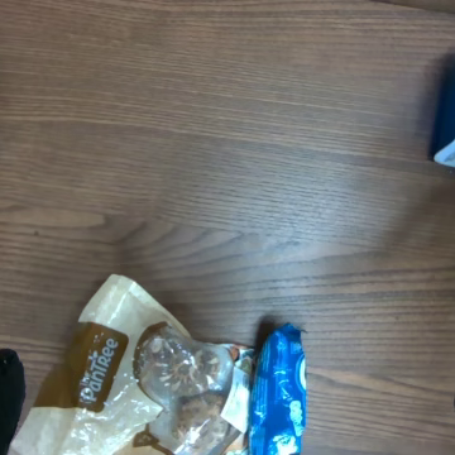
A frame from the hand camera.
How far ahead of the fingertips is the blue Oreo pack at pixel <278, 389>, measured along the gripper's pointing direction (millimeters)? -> 183 mm.
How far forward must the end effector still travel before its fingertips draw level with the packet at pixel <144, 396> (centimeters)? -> 17.9 cm.
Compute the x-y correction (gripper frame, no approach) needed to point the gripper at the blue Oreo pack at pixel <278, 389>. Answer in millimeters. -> Right: 38 mm / down: 206 mm.
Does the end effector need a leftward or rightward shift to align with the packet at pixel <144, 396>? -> Left.
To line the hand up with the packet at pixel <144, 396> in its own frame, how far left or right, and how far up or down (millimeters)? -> Left: 77 mm / down: 209 mm.
